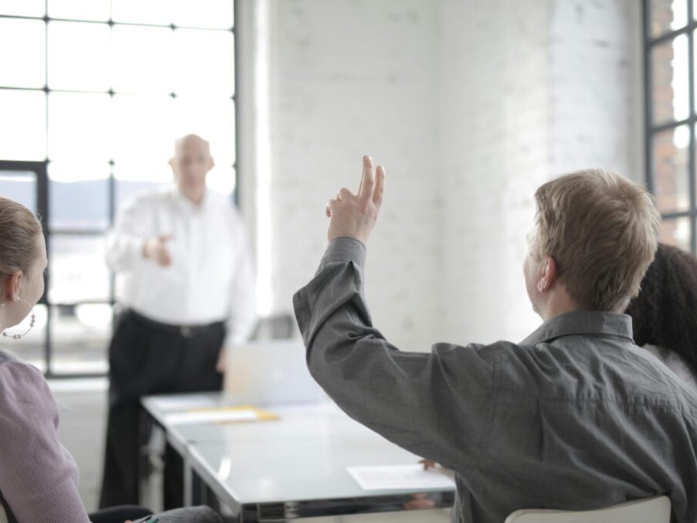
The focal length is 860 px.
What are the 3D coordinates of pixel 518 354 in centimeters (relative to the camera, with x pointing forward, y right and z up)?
(137, 27, -15)

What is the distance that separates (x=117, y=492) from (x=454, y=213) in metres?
2.52

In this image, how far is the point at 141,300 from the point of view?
419cm

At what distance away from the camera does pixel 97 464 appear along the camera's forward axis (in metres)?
4.90

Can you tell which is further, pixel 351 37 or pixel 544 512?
pixel 351 37

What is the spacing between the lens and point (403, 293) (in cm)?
537

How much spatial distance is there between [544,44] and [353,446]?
248 cm

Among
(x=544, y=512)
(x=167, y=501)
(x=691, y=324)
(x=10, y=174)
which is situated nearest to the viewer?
(x=544, y=512)

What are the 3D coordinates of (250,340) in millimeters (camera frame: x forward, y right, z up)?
(5002, -570, -458)

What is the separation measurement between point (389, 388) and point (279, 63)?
4.06m

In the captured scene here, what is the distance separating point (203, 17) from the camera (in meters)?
5.41

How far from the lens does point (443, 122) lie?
5.38 metres

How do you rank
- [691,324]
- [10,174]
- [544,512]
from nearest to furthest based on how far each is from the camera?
1. [544,512]
2. [691,324]
3. [10,174]

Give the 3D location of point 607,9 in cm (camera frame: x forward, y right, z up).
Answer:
(420, 127, 124)

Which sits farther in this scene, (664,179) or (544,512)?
(664,179)

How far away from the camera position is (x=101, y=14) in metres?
5.24

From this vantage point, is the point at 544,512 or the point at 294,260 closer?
the point at 544,512

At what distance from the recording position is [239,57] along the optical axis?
17.9ft

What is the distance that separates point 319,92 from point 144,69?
110 centimetres

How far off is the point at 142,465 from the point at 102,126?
2.18 m

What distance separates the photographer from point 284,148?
511 cm

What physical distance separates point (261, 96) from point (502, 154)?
1563 mm

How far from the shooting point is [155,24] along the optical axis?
5.34m
